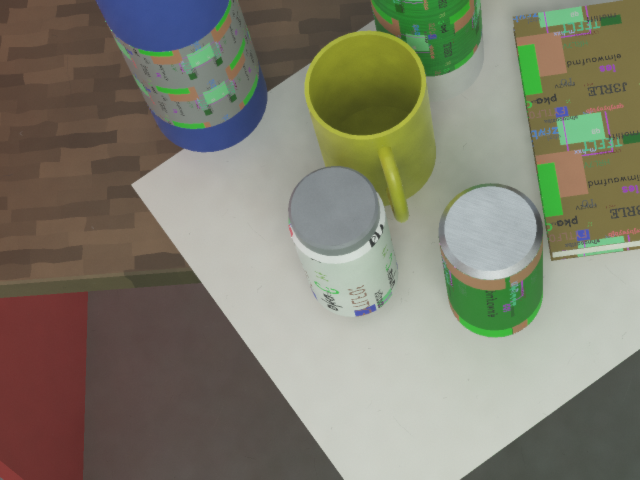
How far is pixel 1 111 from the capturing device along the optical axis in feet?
4.056

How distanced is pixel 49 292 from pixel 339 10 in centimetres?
30.6

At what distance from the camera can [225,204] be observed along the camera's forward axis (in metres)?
1.182

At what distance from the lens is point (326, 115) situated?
115.5 centimetres

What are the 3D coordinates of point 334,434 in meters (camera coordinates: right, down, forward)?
(0.010, 0.133, 1.106)

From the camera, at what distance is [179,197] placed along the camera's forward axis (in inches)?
46.81

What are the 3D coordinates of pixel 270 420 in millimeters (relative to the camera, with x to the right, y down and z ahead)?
(-58, 213, 1902)

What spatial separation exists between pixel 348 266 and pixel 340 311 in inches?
3.45

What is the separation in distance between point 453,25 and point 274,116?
173mm

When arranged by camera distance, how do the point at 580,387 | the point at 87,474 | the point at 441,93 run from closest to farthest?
the point at 580,387 → the point at 441,93 → the point at 87,474

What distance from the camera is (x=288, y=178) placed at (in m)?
1.183

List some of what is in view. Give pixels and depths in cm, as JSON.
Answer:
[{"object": "jar", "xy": [343, 240], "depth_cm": 101.9}]

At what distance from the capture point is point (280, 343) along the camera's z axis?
1.136 metres

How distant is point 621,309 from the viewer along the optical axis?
111.3 cm

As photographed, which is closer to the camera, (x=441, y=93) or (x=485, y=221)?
(x=485, y=221)

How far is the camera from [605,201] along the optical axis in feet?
3.696

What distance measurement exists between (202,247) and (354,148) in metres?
0.158

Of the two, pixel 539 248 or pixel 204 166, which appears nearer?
pixel 539 248
